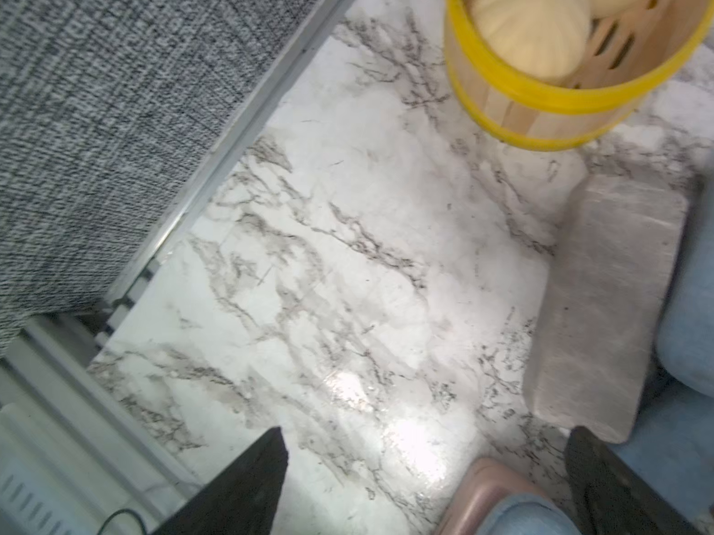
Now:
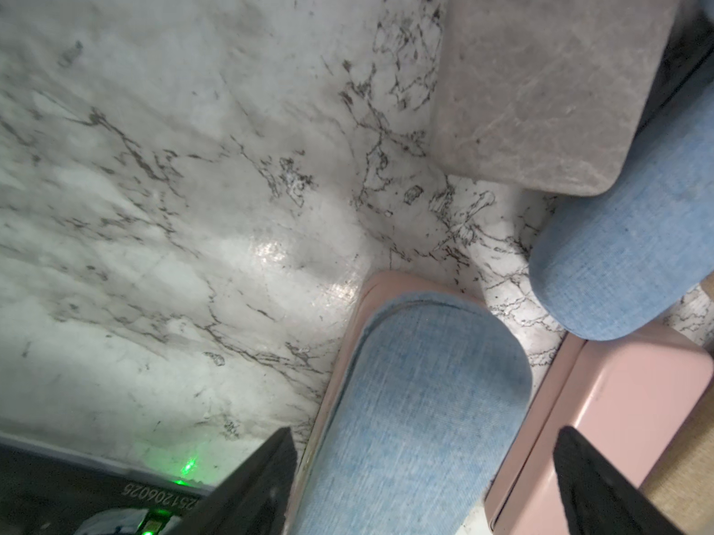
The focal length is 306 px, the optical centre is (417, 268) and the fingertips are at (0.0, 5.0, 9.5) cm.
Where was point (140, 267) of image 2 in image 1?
[353, 426]
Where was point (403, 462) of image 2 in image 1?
out of view
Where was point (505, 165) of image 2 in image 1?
[565, 420]
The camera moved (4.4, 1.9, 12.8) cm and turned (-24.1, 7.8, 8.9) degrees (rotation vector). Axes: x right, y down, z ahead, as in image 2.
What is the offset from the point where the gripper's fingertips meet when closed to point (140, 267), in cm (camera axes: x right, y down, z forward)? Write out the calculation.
In image 1: (353, 426)
Lens distortion: small
Corrected for the turn = (353, 426) rotated by (24.1, -7.8, -8.9) degrees = (332, 298)
Disparity in x = 332 - 140 = 192 px
Pixels from centre = 332 - 417 = -85 px
Depth = (focal length × move right - pixels from centre × move ahead) / disparity = (306 × 4.4 - (-85) × 12.8) / 192 = (1346.4 - (-1088)) / 192 = 2434.4 / 192 = 12.7 cm
Right of the camera = (x - centre x) × depth / focal length = (140 - 417) × 12.7 / 306 = -11.5 cm
Down from the camera = (y - centre y) × depth / focal length = (267 - 268) × 12.7 / 306 = 0.0 cm
Offset = (right, down, depth) - fingertips = (-11.5, 0.0, 12.7) - (0.0, 5.0, 9.5) = (-11.5, -5.0, 3.2) cm
If I closed now, would that point be between the fingertips? no
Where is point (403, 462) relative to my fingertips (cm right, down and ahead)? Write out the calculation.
In image 1: out of view, so can't triangulate
Depth by eye ≈ 9.6 cm
Right of the camera ≈ -0.4 cm
Down from the camera ≈ 5.7 cm
Offset = (right, down, depth) - fingertips = (-0.4, 5.7, 9.6) - (0.0, 5.0, 9.5) = (-0.4, 0.7, 0.1) cm
If I closed now, would that point be between the fingertips? yes
